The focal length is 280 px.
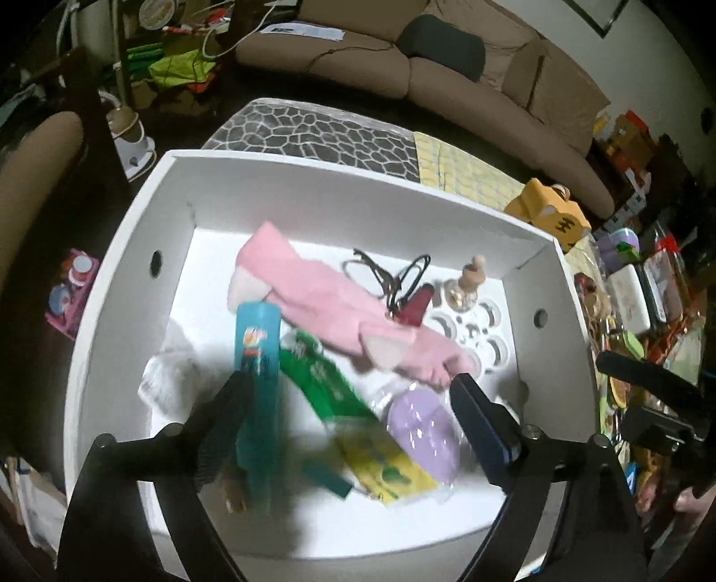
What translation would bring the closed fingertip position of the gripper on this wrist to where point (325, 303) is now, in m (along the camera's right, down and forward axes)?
(-0.021, -0.030, 0.091)

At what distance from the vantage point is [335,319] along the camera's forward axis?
218 millimetres

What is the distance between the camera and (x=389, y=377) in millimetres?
236

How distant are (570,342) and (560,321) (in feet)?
0.085

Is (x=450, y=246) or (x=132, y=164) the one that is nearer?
(x=450, y=246)

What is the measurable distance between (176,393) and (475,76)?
1406 mm

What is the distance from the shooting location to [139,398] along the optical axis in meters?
0.152

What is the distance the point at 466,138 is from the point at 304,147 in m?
0.771

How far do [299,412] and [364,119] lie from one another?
46.8cm

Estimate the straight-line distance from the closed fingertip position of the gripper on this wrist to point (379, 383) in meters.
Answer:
0.112

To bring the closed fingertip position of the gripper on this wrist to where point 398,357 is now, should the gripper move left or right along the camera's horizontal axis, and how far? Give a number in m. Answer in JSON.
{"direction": "right", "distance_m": 0.036}

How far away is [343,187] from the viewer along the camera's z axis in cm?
20.5

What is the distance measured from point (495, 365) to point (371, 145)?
35.6cm

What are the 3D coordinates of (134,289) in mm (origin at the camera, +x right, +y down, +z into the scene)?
(-147, -5, 144)

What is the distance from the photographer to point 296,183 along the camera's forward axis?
0.202 m

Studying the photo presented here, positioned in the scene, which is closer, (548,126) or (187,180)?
(187,180)

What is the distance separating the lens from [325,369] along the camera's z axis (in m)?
0.191

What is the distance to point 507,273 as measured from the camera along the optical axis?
12.24 inches

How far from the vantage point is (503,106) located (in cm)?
80.1

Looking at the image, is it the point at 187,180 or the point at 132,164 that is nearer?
the point at 187,180

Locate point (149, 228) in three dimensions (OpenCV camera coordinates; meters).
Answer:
(-0.143, -0.049, 0.152)

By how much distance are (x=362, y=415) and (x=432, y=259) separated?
18.5cm

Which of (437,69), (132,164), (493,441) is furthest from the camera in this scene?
(437,69)

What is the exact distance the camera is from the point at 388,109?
77.6 centimetres

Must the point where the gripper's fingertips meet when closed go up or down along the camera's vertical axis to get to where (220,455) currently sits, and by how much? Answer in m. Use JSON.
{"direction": "down", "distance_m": 0.018}

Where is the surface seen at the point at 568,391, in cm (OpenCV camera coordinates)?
(21.4, 9.2, 19.7)

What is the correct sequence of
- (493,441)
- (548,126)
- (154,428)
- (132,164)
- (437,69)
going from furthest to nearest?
1. (548,126)
2. (437,69)
3. (132,164)
4. (154,428)
5. (493,441)
